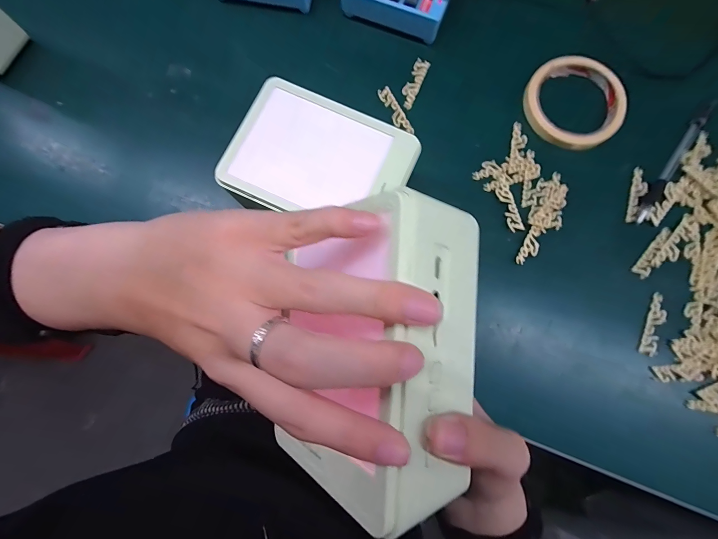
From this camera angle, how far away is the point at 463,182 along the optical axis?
307 mm

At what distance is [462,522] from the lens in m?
0.188

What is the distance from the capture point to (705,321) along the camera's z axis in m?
0.283

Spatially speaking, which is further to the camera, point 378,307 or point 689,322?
point 689,322

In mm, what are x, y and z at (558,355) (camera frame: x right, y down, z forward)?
(177, 76, 281)

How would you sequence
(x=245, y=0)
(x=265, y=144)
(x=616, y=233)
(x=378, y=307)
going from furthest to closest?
1. (x=245, y=0)
2. (x=616, y=233)
3. (x=265, y=144)
4. (x=378, y=307)

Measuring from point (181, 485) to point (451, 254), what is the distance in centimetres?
22.4

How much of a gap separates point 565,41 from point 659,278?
274 mm

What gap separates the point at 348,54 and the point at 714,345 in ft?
1.430

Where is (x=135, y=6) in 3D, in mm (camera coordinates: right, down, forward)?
(-737, -867, 1048)

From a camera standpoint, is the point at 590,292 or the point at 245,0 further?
the point at 245,0

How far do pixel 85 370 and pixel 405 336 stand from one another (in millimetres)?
1452

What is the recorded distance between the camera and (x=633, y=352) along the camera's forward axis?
0.280 meters

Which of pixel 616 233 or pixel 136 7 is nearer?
pixel 616 233

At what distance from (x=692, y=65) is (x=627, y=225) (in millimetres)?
198

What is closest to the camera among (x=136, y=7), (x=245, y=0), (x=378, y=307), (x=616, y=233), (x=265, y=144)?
(x=378, y=307)

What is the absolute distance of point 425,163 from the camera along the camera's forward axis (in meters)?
0.310

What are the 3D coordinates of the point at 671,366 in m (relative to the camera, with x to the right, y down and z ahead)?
(0.271, 0.084, 0.275)

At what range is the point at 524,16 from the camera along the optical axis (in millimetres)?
366

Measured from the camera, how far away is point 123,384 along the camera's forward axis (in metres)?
1.227

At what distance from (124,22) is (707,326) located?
155.1 cm

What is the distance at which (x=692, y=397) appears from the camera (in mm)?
273

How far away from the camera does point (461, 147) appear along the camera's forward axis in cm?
31.5
